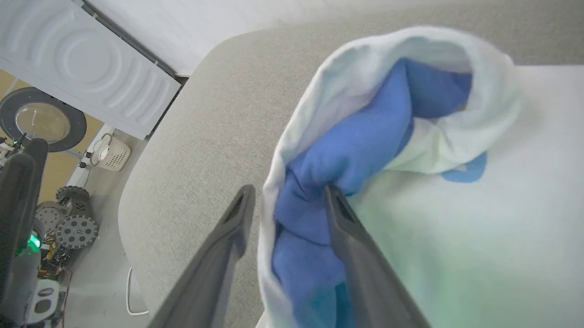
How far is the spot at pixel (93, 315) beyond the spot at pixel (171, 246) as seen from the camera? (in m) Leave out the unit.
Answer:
0.761
